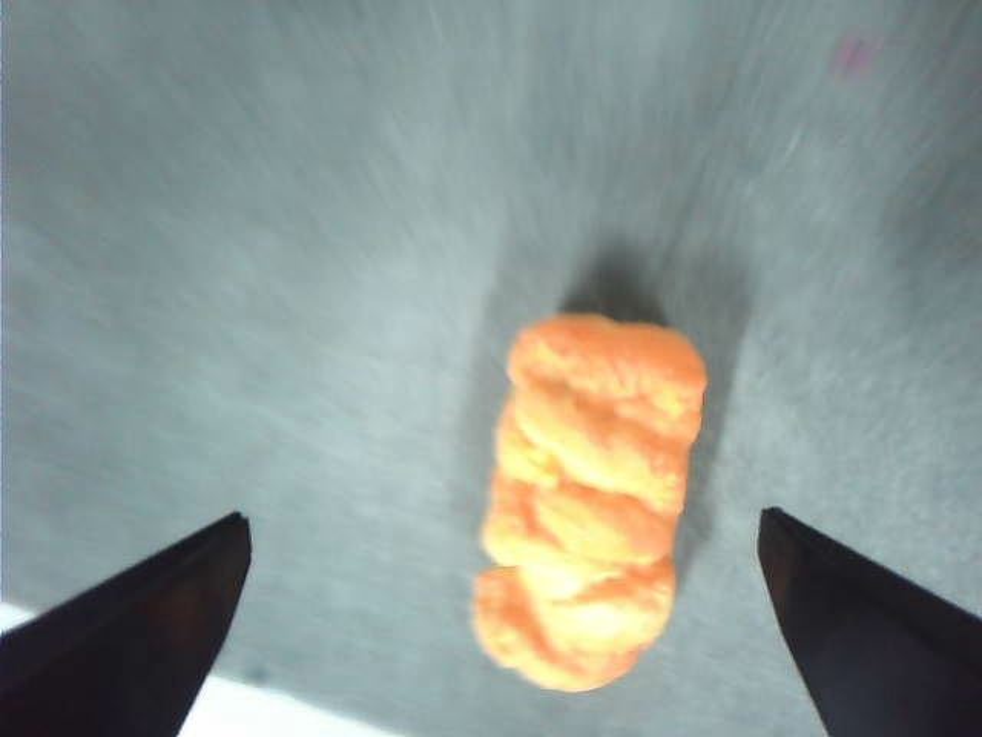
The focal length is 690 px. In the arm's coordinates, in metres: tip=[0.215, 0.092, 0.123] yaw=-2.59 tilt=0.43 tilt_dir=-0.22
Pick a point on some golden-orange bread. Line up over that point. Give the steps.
Golden-orange bread: at (591, 501)
Spot straight below the gripper: (578, 461)
Gap right in the image ~ 0.003 m
Gap up in the image ~ -0.011 m
Image right, in the arm's axes = (cos(yaw), sin(yaw)) = (cos(-2.59), sin(-2.59)) = (-0.852, -0.524)
Image up, in the arm's axes = (-sin(yaw), cos(yaw)) = (0.524, -0.852)
Move = gap right * image right + gap up * image up = 0.003 * (-0.852, -0.524) + (-0.011) * (0.524, -0.852) = (-0.008, 0.008) m
New position = tip + move = (0.215, 0.092) + (-0.008, 0.008) = (0.207, 0.100) m
Distance to move = sqrt((-0.008)**2 + 0.008**2) = 0.011 m
Lined up to begin with (within 0.02 m)? 0.011 < 0.02, so yes
